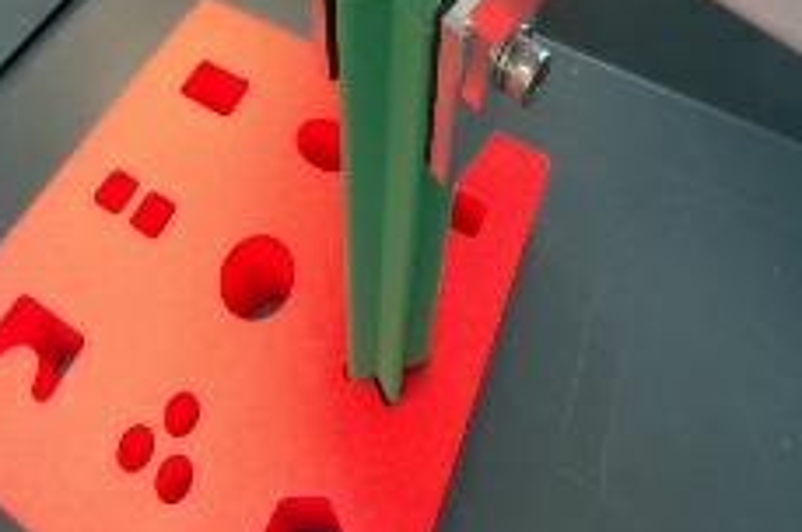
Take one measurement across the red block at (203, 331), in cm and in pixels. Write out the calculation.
Actual span ≈ 22.4 cm
Edges: (9, 238), (453, 453)
Span in the image = √((453 - 9)² + (453 - 238)²) = 493 px
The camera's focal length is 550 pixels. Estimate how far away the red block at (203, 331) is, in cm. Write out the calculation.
Distance from the camera = focal length × actual span / span in the image = 550 × 22.4 / 493 = 25.0 cm
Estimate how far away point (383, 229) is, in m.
0.168
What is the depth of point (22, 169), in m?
0.345
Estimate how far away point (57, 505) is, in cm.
21.0
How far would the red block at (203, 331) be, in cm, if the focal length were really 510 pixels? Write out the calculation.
Distance from the camera = focal length × actual span / span in the image = 510 × 22.4 / 493 = 23.2 cm
